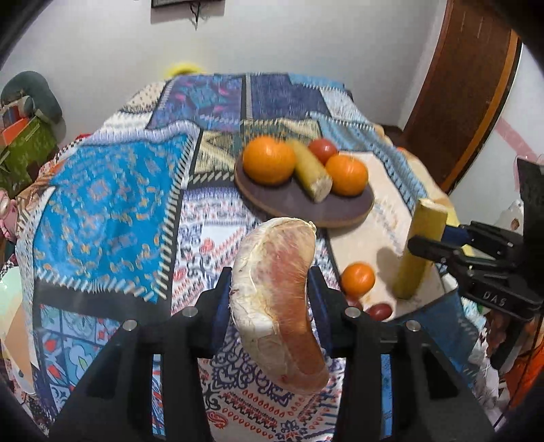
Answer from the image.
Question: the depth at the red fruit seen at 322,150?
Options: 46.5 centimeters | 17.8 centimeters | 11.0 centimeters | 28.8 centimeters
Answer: 28.8 centimeters

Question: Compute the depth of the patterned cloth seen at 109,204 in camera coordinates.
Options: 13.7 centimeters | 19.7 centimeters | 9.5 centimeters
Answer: 19.7 centimeters

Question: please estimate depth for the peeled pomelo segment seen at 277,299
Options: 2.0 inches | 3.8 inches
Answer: 3.8 inches

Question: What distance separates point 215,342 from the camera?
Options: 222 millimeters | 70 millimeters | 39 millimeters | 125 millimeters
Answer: 70 millimeters

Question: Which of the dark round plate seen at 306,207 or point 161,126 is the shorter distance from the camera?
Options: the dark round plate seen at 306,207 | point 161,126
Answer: the dark round plate seen at 306,207

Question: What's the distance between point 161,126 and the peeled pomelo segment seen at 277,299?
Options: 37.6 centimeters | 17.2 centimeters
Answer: 37.6 centimeters

